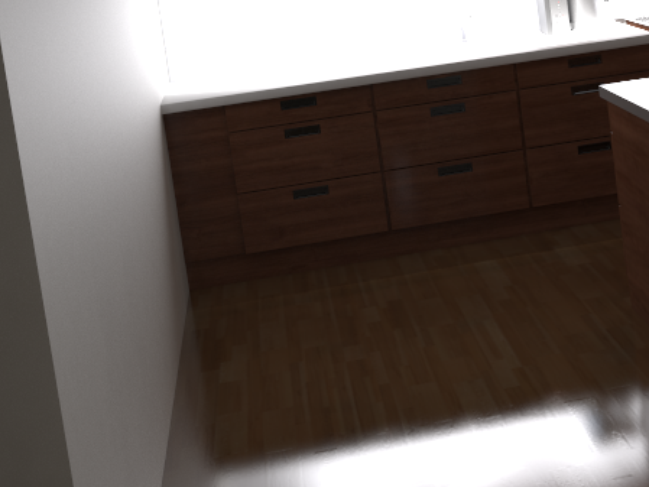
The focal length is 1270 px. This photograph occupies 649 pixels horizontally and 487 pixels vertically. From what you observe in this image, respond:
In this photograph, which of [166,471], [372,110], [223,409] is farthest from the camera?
[372,110]

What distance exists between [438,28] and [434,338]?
5.88 feet

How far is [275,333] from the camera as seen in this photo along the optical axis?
4787mm

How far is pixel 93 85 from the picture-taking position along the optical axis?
3.31 metres

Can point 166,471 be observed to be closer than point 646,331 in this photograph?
Yes

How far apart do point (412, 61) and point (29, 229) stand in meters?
3.34

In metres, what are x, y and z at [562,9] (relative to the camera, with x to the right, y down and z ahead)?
(1.08, -1.06, 5.64)

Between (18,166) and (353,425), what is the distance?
6.07ft

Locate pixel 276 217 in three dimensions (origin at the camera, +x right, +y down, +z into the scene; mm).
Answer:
(-195, -114, 5382)

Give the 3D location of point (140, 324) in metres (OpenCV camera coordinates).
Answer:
(-0.51, 0.21, 3.70)

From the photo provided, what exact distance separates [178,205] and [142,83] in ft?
2.88

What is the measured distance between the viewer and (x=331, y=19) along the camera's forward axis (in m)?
5.81

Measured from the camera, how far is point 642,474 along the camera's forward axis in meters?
3.29

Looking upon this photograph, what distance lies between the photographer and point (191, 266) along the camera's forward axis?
17.9 ft

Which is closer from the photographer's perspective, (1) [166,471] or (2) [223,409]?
(1) [166,471]

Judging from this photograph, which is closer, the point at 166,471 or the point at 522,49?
the point at 166,471

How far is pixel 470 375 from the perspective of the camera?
4.11m

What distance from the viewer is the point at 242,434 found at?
396 cm

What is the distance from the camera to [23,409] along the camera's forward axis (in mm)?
2388

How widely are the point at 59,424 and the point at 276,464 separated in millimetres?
1394

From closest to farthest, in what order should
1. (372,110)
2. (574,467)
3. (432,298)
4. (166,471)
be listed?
1. (574,467)
2. (166,471)
3. (432,298)
4. (372,110)

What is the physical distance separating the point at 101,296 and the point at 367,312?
194cm

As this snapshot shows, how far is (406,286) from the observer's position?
5.06 m
